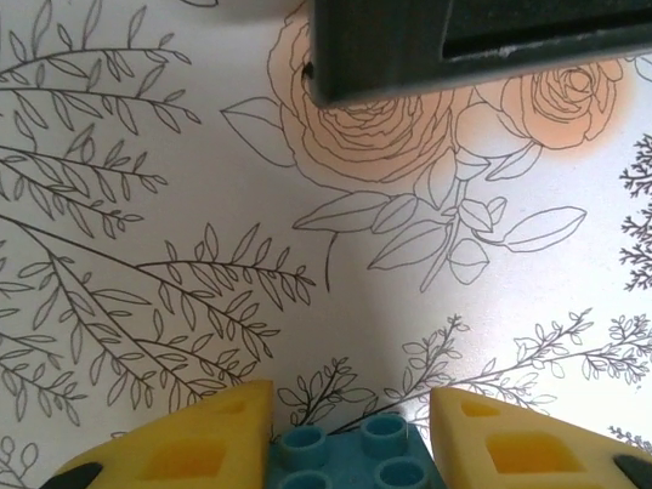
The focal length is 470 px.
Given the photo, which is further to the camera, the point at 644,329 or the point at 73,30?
the point at 644,329

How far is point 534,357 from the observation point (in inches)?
4.19

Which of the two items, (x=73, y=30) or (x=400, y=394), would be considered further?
(x=400, y=394)

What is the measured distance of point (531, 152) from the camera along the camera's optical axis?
9.7 centimetres

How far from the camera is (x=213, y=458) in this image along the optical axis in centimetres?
7.3

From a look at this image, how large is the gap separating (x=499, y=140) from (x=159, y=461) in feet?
0.276

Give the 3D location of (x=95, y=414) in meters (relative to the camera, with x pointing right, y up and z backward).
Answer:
(-0.044, -0.033, -0.093)

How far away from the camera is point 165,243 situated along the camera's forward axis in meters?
0.089

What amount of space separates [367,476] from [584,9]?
0.080 meters

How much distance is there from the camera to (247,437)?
72 millimetres

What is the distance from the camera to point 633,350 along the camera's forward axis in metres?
0.111

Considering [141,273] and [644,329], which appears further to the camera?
[644,329]

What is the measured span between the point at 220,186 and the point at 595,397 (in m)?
0.100

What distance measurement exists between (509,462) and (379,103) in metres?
0.066

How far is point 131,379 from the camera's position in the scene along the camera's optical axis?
0.305 feet

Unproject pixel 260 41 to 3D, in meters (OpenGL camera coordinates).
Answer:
(-0.012, 0.037, -0.085)

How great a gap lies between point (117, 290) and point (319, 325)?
0.039 meters

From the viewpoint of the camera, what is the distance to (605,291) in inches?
4.19

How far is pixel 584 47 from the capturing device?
6.0 cm

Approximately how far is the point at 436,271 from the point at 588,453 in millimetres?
44

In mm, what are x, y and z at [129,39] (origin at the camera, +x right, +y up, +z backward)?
(-34, 35, -82)
